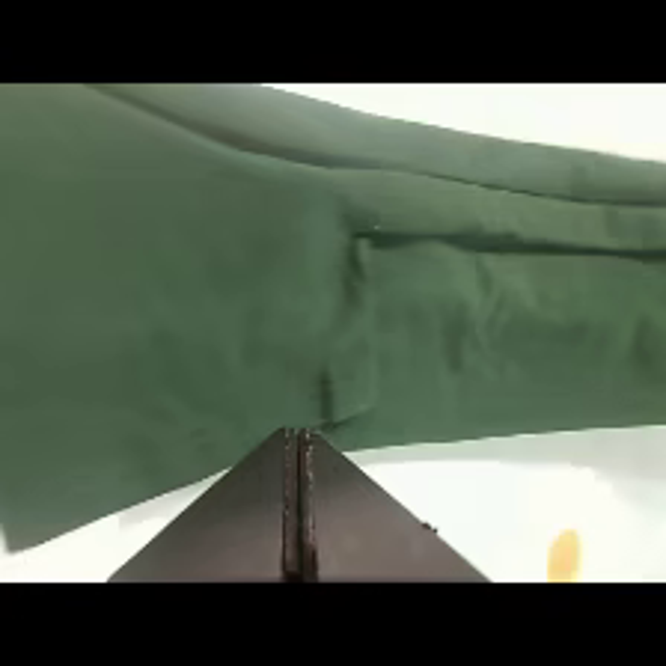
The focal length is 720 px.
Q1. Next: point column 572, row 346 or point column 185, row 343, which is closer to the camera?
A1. point column 185, row 343

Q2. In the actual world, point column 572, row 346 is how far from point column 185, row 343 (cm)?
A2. 23.9

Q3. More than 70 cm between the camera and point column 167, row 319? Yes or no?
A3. No

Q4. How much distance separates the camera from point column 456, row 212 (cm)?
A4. 37.2

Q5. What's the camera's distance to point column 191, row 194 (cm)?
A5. 30.1

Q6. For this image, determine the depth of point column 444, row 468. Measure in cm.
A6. 38.4

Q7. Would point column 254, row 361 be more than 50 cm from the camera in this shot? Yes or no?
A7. No

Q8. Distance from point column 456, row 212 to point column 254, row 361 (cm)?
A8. 13.7

